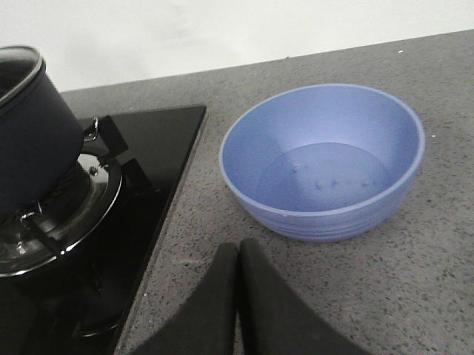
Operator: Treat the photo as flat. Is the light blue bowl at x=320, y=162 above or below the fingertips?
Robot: The light blue bowl at x=320, y=162 appears above the fingertips in the photo.
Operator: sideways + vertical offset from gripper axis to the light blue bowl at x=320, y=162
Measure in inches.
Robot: It's 3.0 in to the right and 1.6 in down in the gripper's frame.
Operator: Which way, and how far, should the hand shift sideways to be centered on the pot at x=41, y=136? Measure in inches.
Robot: Something like 6.5 in to the left.
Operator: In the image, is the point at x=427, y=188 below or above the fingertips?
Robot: In the image, the point at x=427, y=188 is above the fingertips.
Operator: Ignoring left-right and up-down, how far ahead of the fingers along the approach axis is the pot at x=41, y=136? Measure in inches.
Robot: Still 7.9 in.
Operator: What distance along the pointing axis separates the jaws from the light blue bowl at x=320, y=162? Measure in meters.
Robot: 0.215 m.
